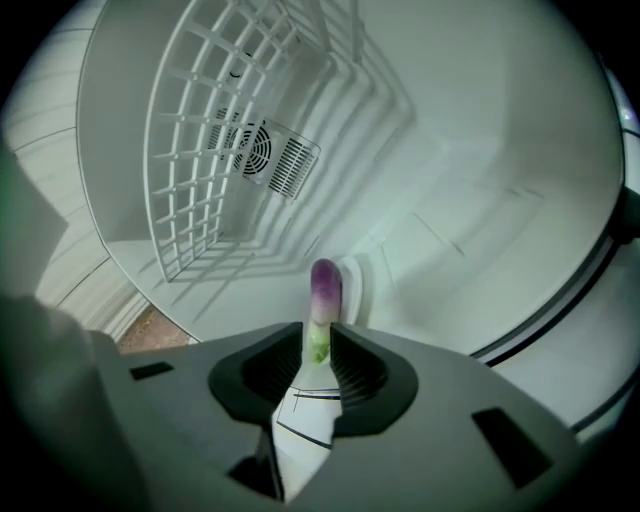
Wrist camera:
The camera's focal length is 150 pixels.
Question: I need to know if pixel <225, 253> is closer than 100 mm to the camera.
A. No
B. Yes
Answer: A

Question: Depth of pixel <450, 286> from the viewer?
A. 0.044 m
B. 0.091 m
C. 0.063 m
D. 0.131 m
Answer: B

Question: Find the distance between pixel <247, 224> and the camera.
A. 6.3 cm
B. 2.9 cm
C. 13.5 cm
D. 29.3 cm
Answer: D

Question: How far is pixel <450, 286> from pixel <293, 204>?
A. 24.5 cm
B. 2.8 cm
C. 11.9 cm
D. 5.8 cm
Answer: A

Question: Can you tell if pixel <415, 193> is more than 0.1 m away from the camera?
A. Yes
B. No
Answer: A

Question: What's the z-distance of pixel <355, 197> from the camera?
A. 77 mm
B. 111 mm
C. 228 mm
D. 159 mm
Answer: C

